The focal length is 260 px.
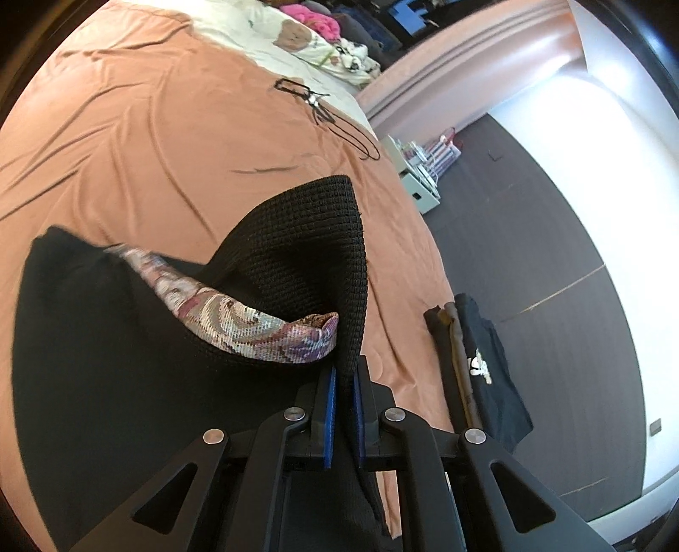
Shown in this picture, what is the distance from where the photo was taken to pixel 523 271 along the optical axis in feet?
3.760

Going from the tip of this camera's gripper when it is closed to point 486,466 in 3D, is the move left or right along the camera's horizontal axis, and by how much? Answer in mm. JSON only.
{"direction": "right", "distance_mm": 38}

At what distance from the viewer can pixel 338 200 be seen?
0.293 feet

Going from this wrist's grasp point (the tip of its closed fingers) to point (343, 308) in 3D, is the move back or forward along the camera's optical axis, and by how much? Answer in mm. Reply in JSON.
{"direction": "back", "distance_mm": 29}

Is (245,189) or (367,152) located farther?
(367,152)

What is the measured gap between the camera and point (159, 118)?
0.226 m

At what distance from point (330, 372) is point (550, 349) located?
1417 millimetres

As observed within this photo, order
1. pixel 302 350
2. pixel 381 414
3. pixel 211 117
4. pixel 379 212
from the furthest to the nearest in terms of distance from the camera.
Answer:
pixel 379 212 > pixel 211 117 > pixel 302 350 > pixel 381 414

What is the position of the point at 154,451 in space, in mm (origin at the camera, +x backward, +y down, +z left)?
(-107, 99, 116)

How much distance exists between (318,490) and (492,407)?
0.355 meters

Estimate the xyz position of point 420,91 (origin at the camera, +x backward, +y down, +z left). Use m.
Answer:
(-1.153, -1.197, -0.470)

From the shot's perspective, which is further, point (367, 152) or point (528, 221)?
point (528, 221)

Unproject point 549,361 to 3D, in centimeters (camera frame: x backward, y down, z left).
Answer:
(-98.2, 34.9, -106.4)

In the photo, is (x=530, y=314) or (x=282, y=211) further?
(x=530, y=314)

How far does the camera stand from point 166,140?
0.230 m

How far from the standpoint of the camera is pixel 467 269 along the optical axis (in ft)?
4.478

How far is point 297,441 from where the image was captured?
6.8cm

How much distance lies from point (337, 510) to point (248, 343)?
19.8cm

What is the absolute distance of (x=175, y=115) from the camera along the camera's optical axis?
0.811 feet

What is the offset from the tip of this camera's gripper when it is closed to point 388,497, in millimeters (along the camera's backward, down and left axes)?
(-100, 202, -55)

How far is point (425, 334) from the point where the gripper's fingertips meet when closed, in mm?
352

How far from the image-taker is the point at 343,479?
20.1 cm

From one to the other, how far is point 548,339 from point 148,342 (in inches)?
58.65

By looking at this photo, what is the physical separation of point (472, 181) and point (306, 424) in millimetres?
1747

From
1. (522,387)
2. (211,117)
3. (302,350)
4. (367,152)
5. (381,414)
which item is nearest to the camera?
(381,414)

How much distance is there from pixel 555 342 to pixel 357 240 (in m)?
1.427

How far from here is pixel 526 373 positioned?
1053 mm
